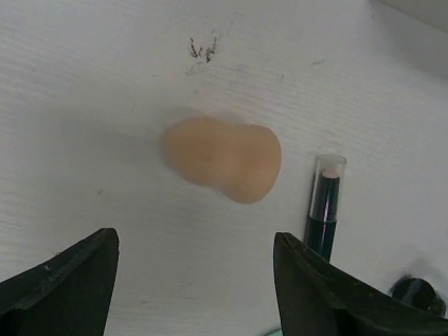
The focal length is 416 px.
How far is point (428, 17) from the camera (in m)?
0.216
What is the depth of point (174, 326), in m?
0.254
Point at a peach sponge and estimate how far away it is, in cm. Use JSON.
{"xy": [221, 156], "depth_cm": 19.0}
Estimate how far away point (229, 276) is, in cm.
25.2
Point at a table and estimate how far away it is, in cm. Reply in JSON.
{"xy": [1, 90], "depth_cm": 18.0}
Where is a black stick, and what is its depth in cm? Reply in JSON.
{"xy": [326, 205], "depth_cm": 24.2}
